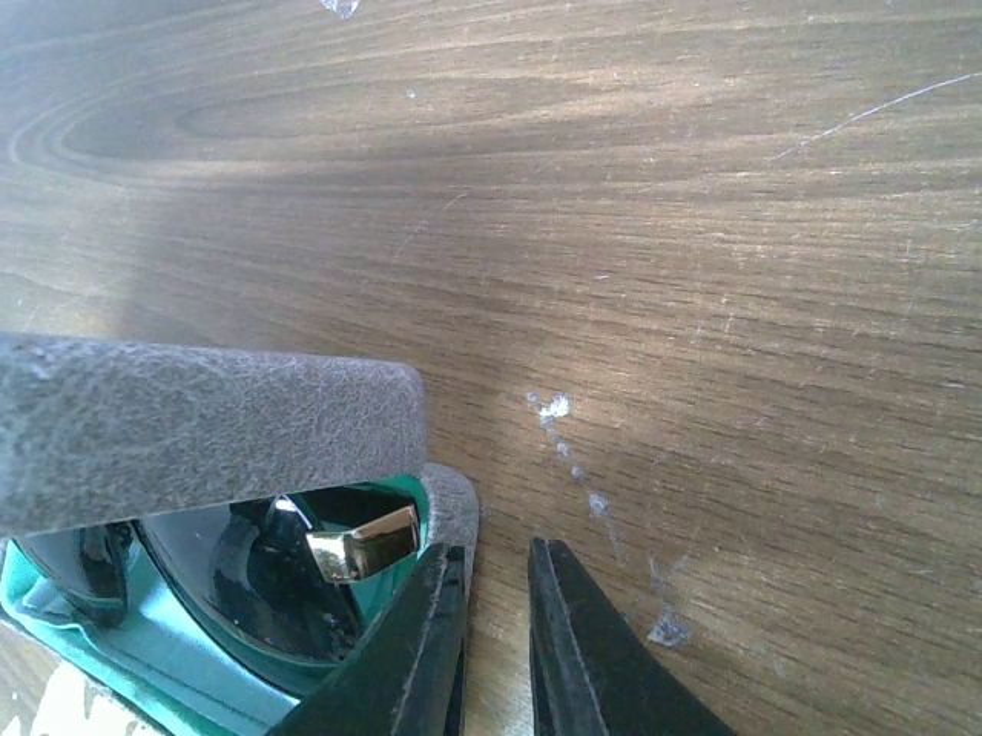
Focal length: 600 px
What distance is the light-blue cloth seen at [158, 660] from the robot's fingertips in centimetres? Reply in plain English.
Straight-line range from the fingertips to the light-blue cloth: 9.4 centimetres.
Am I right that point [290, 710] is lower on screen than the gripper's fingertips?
Yes.
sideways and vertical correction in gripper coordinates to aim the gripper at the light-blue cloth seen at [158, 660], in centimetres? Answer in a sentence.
The sideways and vertical offset from the gripper's axis to the light-blue cloth seen at [158, 660] is 7.8 centimetres to the left and 4.9 centimetres down.
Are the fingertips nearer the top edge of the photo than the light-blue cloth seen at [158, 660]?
Yes.
